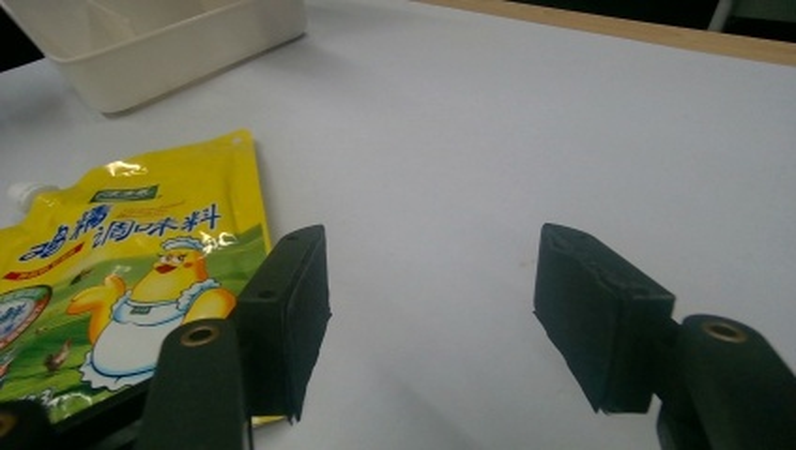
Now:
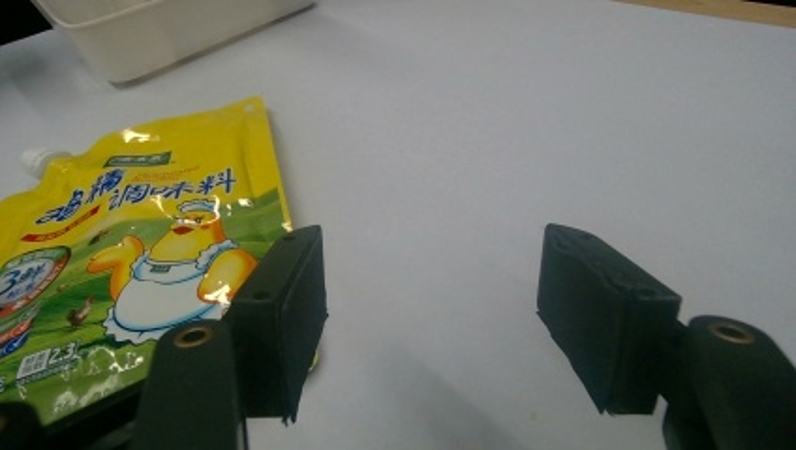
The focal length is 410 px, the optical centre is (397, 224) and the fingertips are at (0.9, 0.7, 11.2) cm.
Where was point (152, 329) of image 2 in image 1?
[129, 374]
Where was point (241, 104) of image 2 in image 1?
[228, 136]
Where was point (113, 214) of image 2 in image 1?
[96, 252]
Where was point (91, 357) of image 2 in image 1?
[66, 404]
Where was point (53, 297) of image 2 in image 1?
[31, 340]
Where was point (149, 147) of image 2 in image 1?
[136, 180]
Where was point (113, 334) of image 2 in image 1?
[89, 381]
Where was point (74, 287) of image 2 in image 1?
[52, 330]
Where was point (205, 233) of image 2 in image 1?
[188, 271]
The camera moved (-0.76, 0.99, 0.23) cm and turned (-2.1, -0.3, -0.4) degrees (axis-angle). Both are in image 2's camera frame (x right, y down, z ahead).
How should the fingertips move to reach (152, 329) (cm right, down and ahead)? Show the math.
In image 1: (129, 374)
Lens distortion: small
Corrected for the turn = (129, 374) rotated by (2.1, 0.3, 0.4) degrees = (134, 355)
Parallax in y = 355 - 329 = 26 px
Pixels from centre = 355 - 224 = 131 px
Depth = (focal length * move down - pixels from centre * move ahead) / parallax = (410 * 0.99 - 131 * 0.23) / 26 = (405.9 - 30.13) / 26 = 375.77 / 26 = 14.5 cm
Right of the camera: about -8.8 cm
Down from the camera: about 3.8 cm
From the fingertips = (right, down, depth) - fingertips = (-8.8, 3.8, 14.5) - (0.9, 0.7, 11.2) = (-9.7, 3.1, 3.3) cm
Would closing now pinch that exact spot? no
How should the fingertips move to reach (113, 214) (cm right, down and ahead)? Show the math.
In image 1: (96, 252)
Lens distortion: small
Corrected for the turn = (96, 252) rotated by (2.1, 0.3, 0.4) degrees = (100, 235)
Parallax in y = 235 - 214 = 21 px
Pixels from centre = 235 - 224 = 11 px
Depth = (focal length * move down - pixels from centre * move ahead) / parallax = (410 * 0.99 - 11 * 0.23) / 21 = (405.9 - 2.53) / 21 = 403.37 / 21 = 19.2 cm
Right of the camera = (x - centre x) * depth / focal length = (113 - 397) * 19.2 / 410 = -13.3 cm
Down from the camera = (y - centre y) * depth / focal length = (214 - 224) * 19.2 / 410 = -0.5 cm
From the fingertips = (right, down, depth) - fingertips = (-13.3, -0.5, 19.2) - (0.9, 0.7, 11.2) = (-14.2, -1.2, 8.0) cm
Would closing now pinch that exact spot? no
